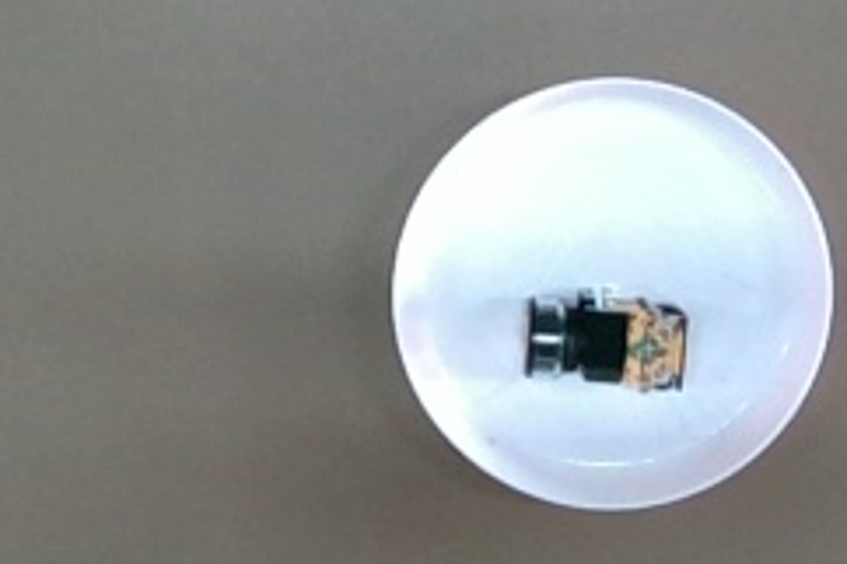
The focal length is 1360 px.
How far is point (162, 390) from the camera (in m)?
0.60
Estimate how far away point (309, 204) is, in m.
0.59
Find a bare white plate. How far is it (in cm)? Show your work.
Location: (628, 187)
Edges: (458, 448), (765, 141)
Size in the image = sqrt((765 - 458)^2 + (448 - 141)^2) = 434 px
True size: about 18.5 cm
Distance from the camera = focal length * true size / size in the image = 1360 * 18.5 / 434 = 58.0 cm
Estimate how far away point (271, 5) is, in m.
0.58
